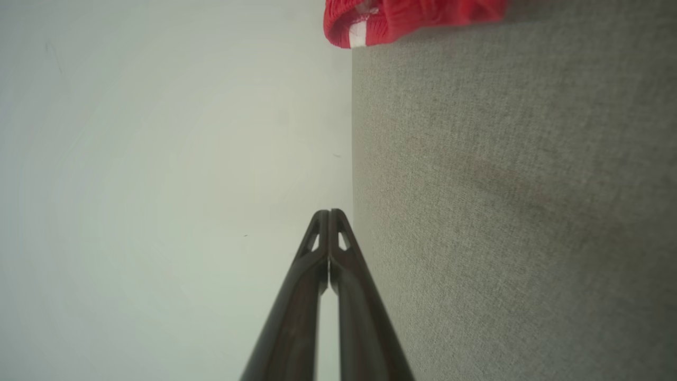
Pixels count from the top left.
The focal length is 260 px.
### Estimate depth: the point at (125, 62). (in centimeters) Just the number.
32.3

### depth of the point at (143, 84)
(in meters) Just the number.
0.337

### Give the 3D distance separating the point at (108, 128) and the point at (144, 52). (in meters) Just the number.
0.116

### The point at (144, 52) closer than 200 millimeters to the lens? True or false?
False.

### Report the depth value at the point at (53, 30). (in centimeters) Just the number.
29.8

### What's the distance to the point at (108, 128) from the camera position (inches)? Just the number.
13.7

